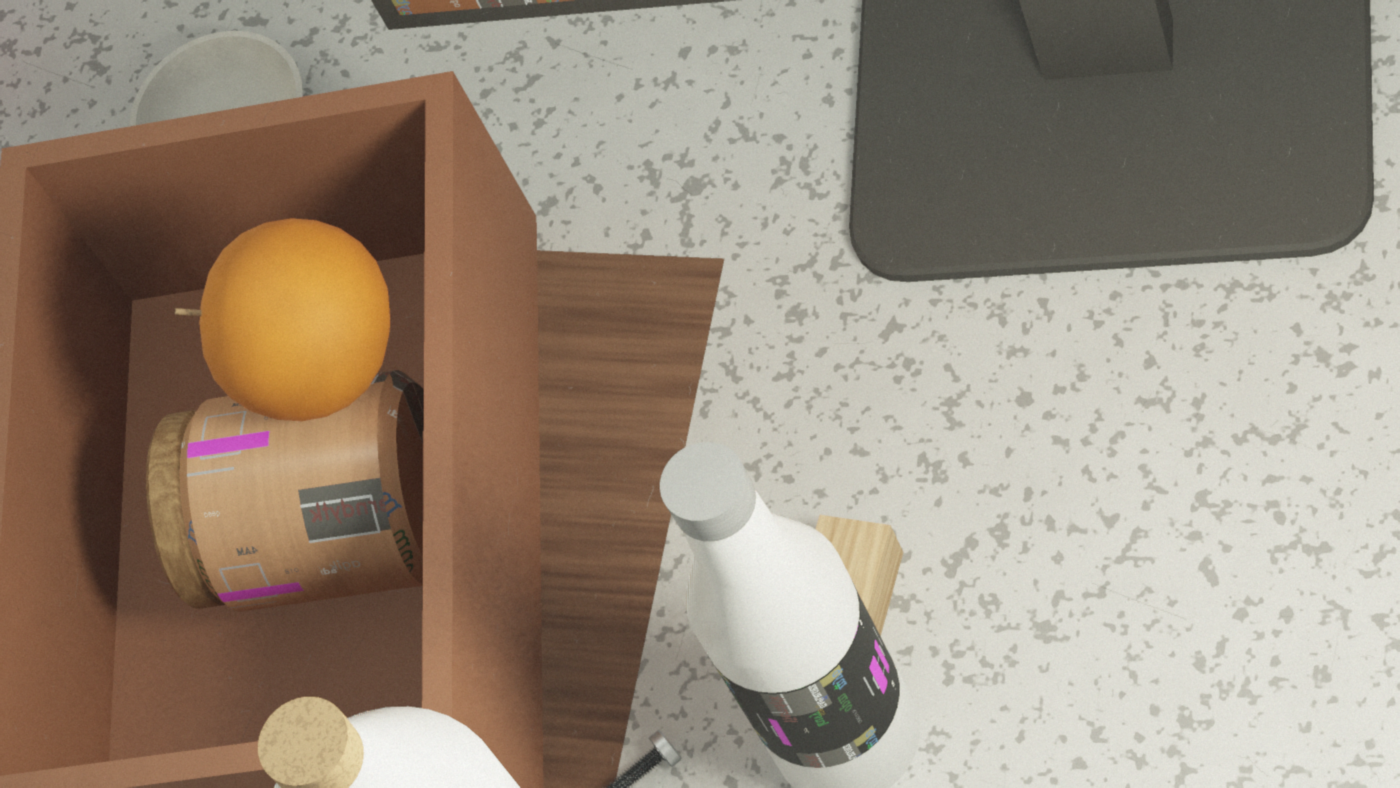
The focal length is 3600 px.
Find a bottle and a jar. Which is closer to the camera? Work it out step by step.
Bottle: pixel (788, 631), depth: about 129.0 cm
Jar: pixel (290, 500), depth: about 144.6 cm
Comparison: 129.0 < 144.6
Closer: bottle
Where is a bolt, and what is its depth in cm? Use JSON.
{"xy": [648, 761], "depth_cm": 143.7}
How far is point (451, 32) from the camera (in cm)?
164.3
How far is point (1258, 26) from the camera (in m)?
1.524
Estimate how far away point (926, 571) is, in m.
1.457
